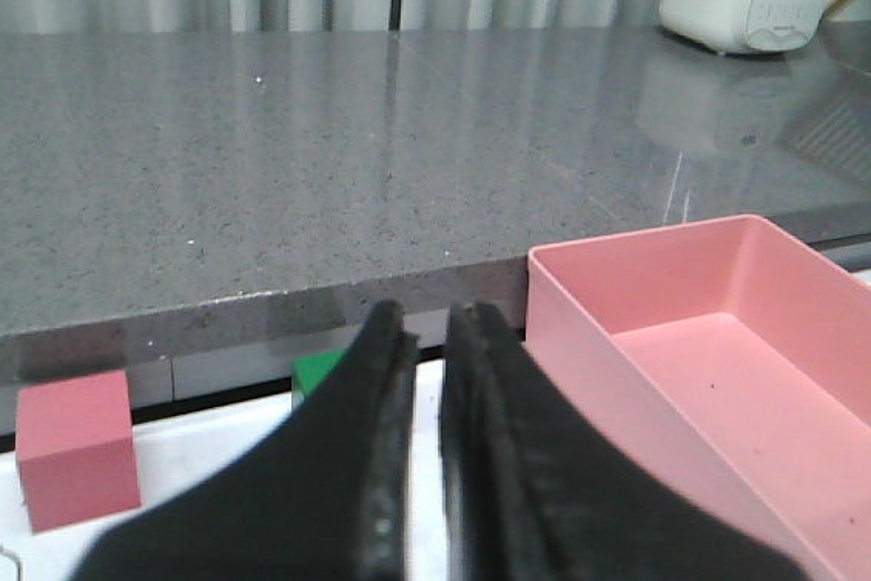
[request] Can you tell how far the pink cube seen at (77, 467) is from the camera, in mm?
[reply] About 425 millimetres from the camera.
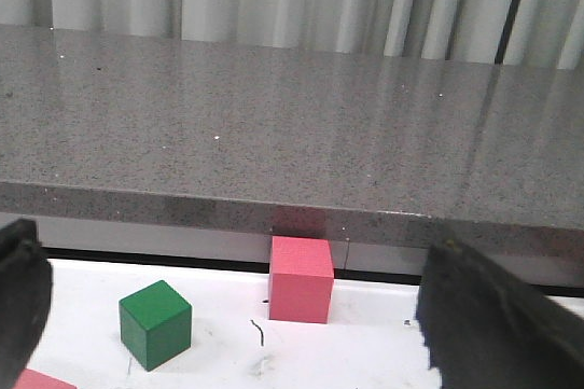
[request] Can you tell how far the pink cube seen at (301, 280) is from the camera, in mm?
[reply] About 510 millimetres from the camera.
